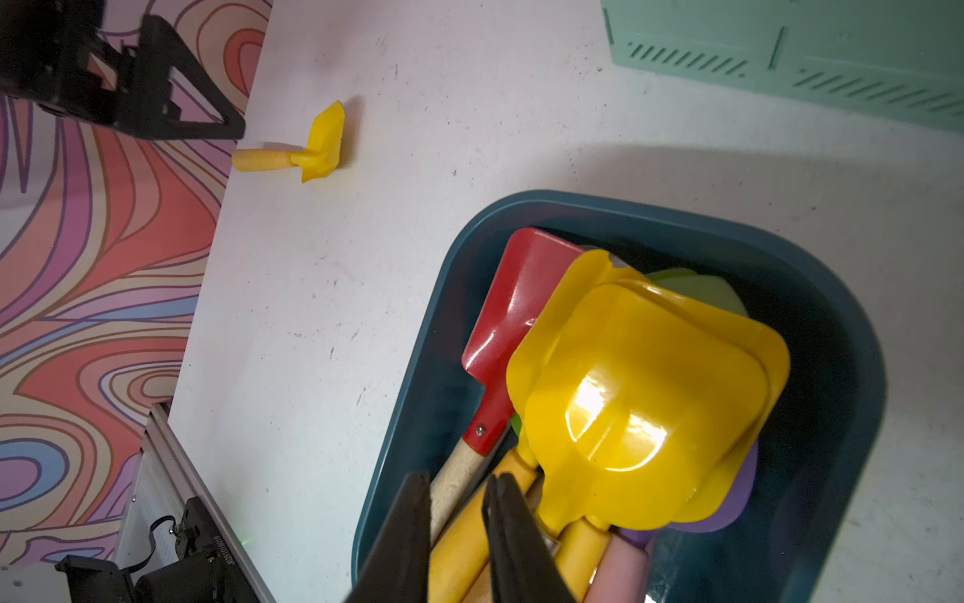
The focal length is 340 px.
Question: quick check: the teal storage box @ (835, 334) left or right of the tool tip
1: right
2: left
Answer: 1: right

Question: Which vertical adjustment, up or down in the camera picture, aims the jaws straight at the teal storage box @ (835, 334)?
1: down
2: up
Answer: 2: up

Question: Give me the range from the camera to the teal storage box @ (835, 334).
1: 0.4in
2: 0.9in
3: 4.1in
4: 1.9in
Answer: 3: 4.1in

